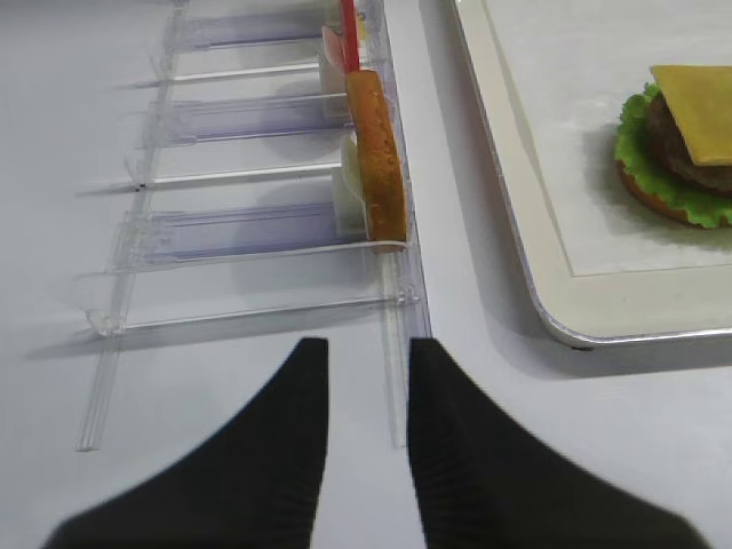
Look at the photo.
Relative to the camera, the surface at (390, 262) sits at a depth of 33.7 cm.
The surface at (659, 207) lies at a distance from the surface at (464, 102) of about 15.4 cm.
As for the surface at (464, 102) and the surface at (659, 207), the farther away is the surface at (464, 102).
The range from the camera to the surface at (6, 220) is 37.3 cm.
Taking depth into account, the surface at (174, 132) and the surface at (390, 262) are 19.7 cm apart.
The depth of the surface at (394, 370) is 29.8 cm.
